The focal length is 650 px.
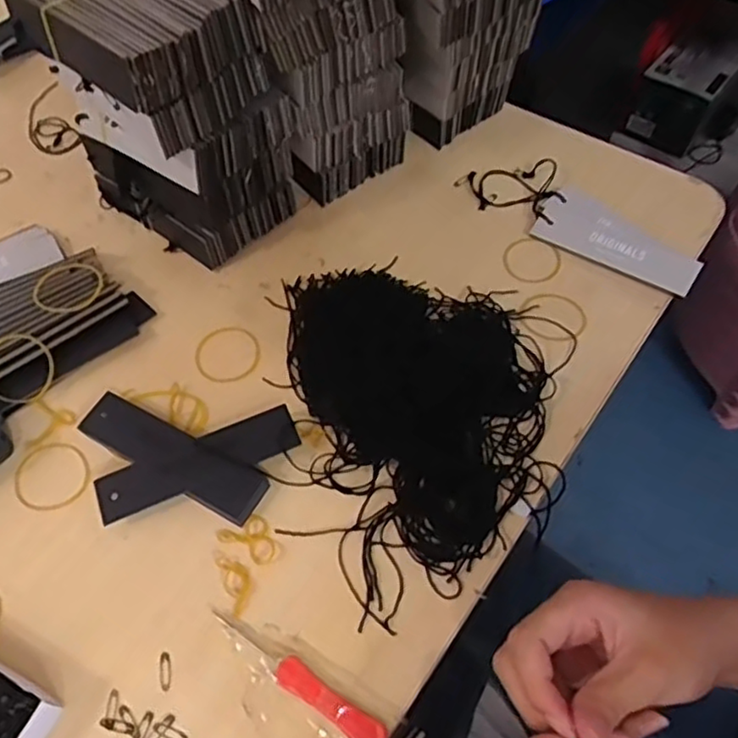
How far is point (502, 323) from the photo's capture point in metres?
0.467

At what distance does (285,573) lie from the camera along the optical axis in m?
0.378

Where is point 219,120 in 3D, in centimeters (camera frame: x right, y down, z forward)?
(-9.9, -16.3, 42.5)

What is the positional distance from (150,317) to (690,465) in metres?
1.044

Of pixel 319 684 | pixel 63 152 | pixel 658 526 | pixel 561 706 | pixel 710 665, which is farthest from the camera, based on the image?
pixel 658 526

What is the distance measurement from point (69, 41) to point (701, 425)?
1.171 meters

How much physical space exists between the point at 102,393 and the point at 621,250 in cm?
39.6

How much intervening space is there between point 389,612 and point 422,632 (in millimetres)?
21

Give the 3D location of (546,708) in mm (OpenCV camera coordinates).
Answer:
(77, 147, 282)

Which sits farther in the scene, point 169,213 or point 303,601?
point 169,213

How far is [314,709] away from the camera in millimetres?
338

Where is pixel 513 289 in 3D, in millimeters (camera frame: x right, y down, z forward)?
(109, -60, 493)

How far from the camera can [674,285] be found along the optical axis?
482 mm

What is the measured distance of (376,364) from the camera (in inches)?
17.55

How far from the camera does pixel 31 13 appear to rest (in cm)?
39.0

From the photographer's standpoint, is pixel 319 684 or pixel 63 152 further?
pixel 63 152

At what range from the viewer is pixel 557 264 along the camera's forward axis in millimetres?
508

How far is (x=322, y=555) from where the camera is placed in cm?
38.4

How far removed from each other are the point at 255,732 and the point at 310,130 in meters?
0.403

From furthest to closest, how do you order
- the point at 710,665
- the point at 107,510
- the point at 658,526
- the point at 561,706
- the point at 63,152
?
the point at 658,526 > the point at 63,152 > the point at 107,510 > the point at 710,665 > the point at 561,706

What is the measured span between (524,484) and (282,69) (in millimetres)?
320

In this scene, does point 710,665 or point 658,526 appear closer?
point 710,665

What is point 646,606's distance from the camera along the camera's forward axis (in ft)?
1.049
